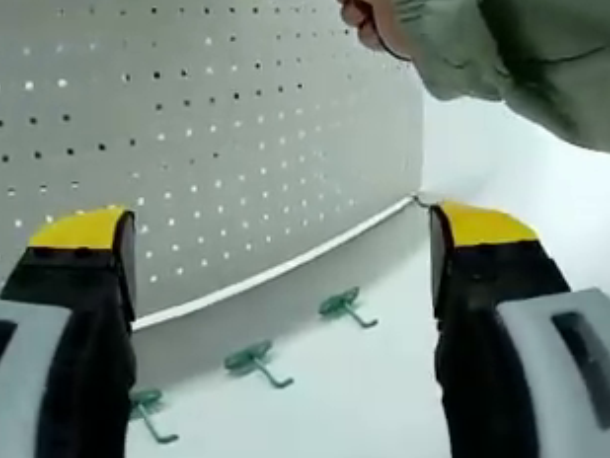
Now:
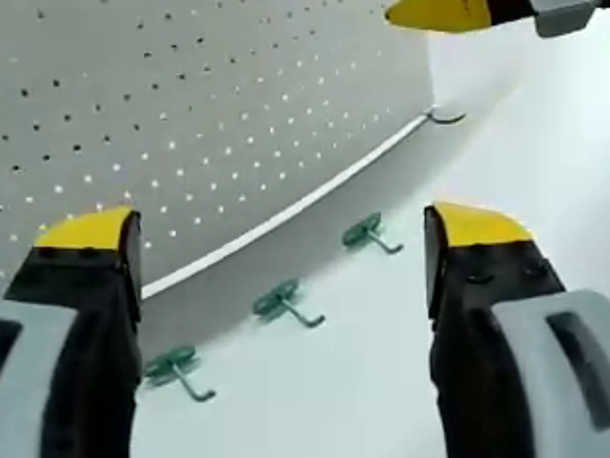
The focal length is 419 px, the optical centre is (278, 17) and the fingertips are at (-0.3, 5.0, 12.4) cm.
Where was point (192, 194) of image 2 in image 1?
[178, 244]
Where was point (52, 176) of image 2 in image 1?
[44, 205]
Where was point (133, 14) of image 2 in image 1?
[144, 64]
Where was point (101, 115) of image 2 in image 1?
[103, 155]
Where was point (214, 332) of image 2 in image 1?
[181, 381]
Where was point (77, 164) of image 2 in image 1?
[72, 198]
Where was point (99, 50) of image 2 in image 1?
[110, 91]
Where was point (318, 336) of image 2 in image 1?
[289, 393]
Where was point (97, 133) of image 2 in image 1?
[96, 171]
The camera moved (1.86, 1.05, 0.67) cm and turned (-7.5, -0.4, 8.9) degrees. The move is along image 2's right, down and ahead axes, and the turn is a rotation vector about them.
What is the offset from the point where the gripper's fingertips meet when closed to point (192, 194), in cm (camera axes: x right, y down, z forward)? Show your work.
In image 1: (178, 244)
Lens distortion: large, but it has little effect on this depth
Without the rotation = (178, 244) rotated by (7.5, 0.4, -8.9) degrees = (217, 189)
Disparity in x = 217 − 192 = 25 px
Pixels from centre = 217 − 278 = -61 px
Depth = (focal length × move right − pixels from centre × move ahead) / disparity = (419 × 1.86 − (-61) × 0.67) / 25 = (779.34 − (-40.87)) / 25 = 820.21 / 25 = 32.8 cm
Right of the camera ≈ -7.3 cm
Down from the camera ≈ 15.1 cm
From the fingertips = (right, down, depth) − fingertips = (-7.3, 15.1, 32.8) − (-0.3, 5.0, 12.4) = (-7.0, 10.1, 20.4) cm
Is that point where the fingertips would close? no
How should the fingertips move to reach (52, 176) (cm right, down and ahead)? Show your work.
In image 1: (44, 205)
Lens distortion: large, but it has little effect on this depth
Without the rotation = (44, 205) rotated by (7.5, 0.4, -8.9) degrees = (86, 173)
Disparity in x = 86 − 52 = 34 px
Pixels from centre = 86 − 278 = -192 px
Depth = (focal length × move right − pixels from centre × move ahead) / disparity = (419 × 1.86 − (-192) × 0.67) / 34 = (779.34 − (-128.64)) / 34 = 907.98 / 34 = 26.7 cm
Right of the camera ≈ -17.1 cm
Down from the camera ≈ 12.1 cm
From the fingertips = (right, down, depth) − fingertips = (-17.1, 12.1, 26.7) − (-0.3, 5.0, 12.4) = (-16.8, 7.1, 14.3) cm
Is that point where the fingertips would close? no
